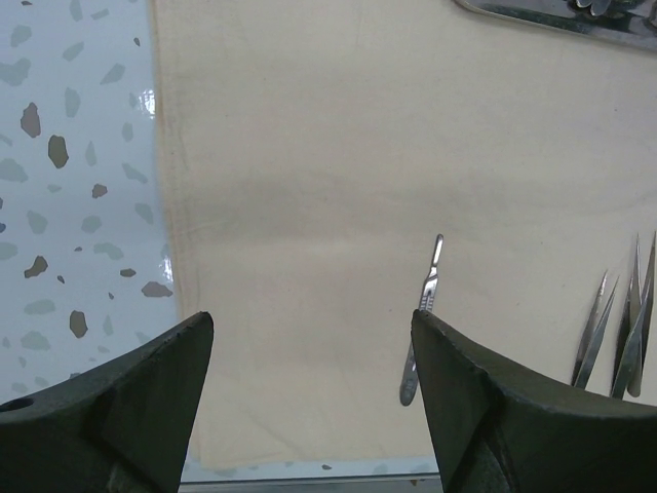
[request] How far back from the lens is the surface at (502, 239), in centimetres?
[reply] 28.7 cm
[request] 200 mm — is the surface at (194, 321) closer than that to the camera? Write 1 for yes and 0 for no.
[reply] 1
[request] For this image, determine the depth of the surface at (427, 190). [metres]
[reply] 0.275 m
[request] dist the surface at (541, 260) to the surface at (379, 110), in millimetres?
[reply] 161 mm
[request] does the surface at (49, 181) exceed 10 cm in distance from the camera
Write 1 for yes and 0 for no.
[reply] 1
